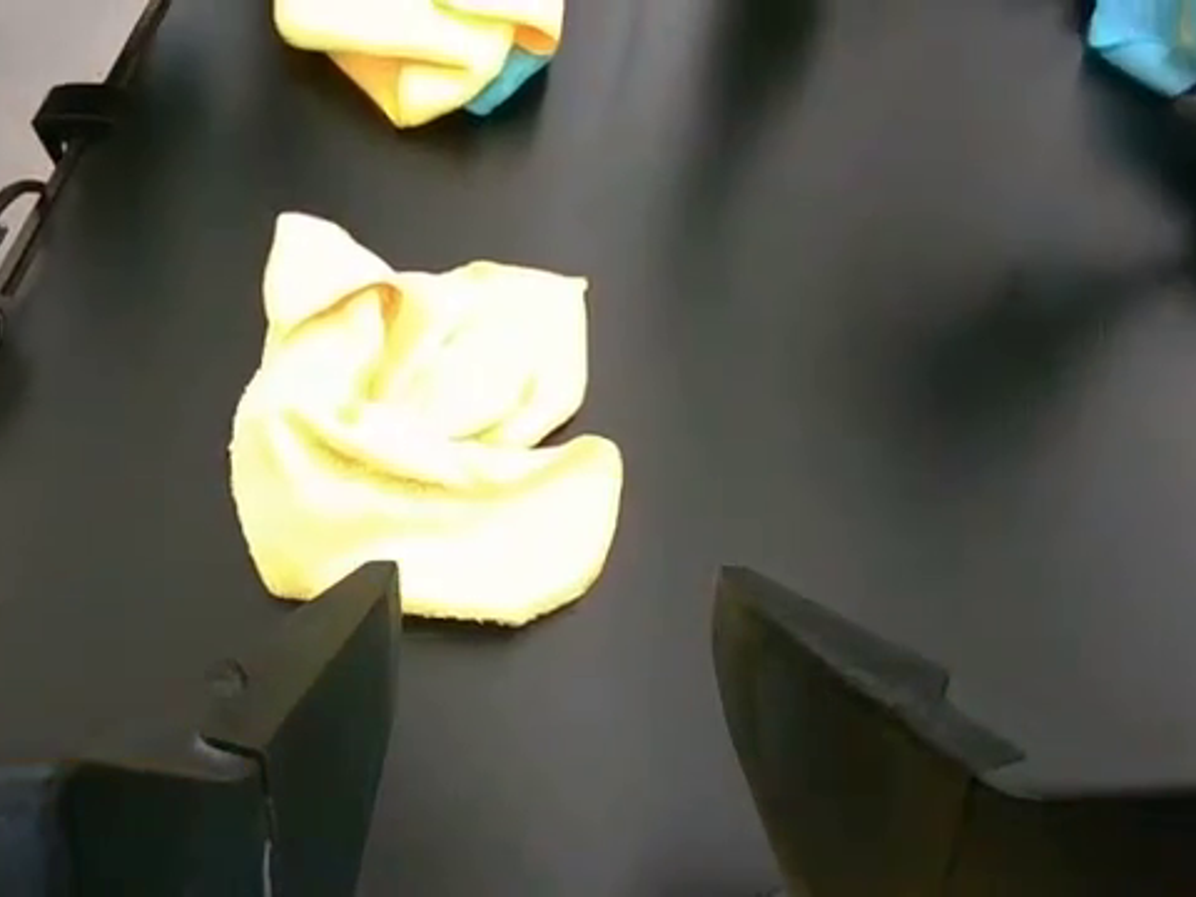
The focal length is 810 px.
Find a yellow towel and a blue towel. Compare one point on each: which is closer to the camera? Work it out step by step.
Yellow towel: pixel (419, 377), depth ≈ 31.8 cm
Blue towel: pixel (524, 63), depth ≈ 41.0 cm
Comparison: 31.8 < 41.0
Closer to the camera: yellow towel
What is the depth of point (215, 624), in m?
0.29
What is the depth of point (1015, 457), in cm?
35.4
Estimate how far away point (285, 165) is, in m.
0.40
